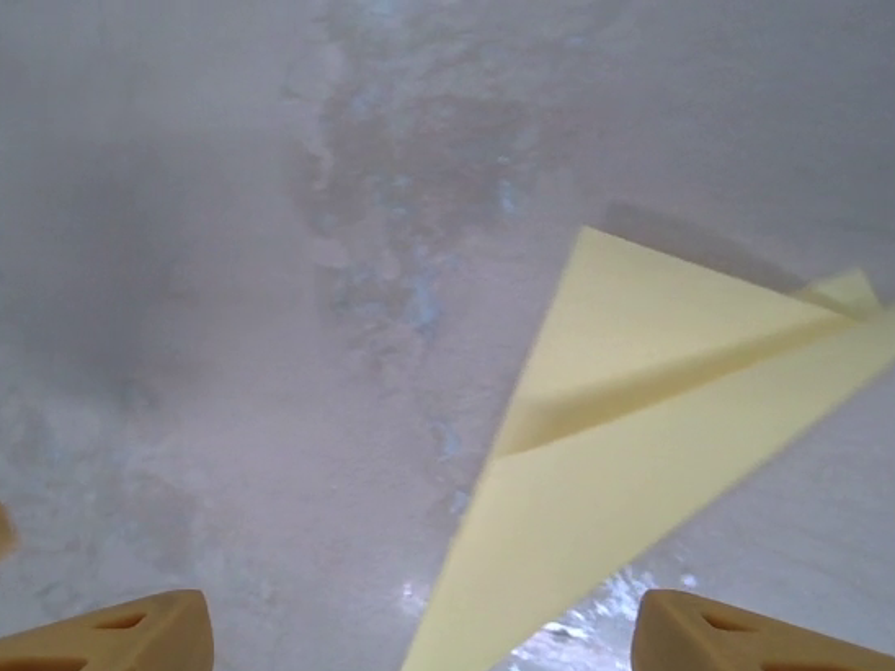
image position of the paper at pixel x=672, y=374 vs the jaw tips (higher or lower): higher
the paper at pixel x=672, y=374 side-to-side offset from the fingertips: 0.07 metres right
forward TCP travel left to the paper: 0.09 metres
